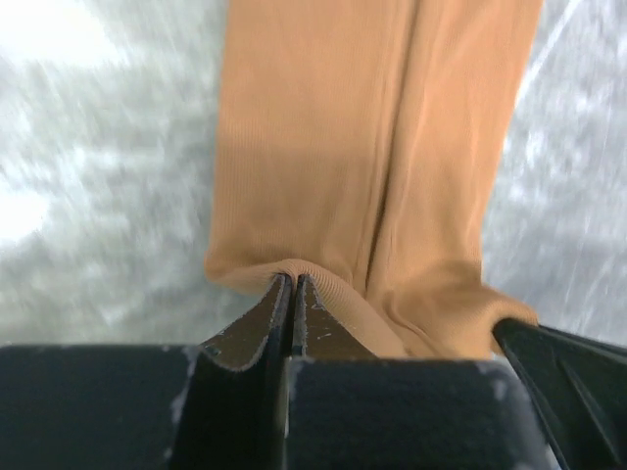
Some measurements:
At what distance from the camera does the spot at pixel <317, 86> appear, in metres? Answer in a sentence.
The depth of the spot at pixel <317, 86> is 0.191m.
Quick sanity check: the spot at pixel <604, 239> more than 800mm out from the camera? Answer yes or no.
no
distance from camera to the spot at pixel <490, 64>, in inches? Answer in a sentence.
The distance between the lens and the spot at pixel <490, 64> is 9.1in.
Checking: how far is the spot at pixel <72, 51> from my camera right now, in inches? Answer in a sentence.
Along the camera's viewing axis, the spot at pixel <72, 51> is 5.7in out.
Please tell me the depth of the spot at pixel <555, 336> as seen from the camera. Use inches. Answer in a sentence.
The z-distance from the camera to the spot at pixel <555, 336> is 7.8in.
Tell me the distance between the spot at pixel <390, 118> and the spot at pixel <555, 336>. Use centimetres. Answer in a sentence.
A string stretched from the spot at pixel <390, 118> to the spot at pixel <555, 336> would measure 14.5cm.
